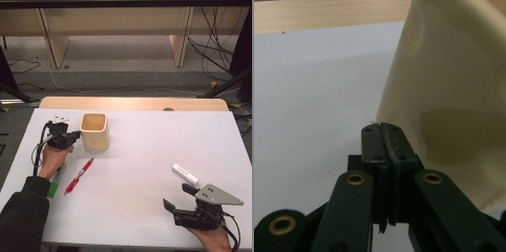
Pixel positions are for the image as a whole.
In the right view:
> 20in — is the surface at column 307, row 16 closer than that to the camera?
Yes
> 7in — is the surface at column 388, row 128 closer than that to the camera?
Yes
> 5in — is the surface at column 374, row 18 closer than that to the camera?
No
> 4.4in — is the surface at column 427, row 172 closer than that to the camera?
Yes
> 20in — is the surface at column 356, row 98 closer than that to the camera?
Yes
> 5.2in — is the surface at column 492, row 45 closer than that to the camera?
Yes
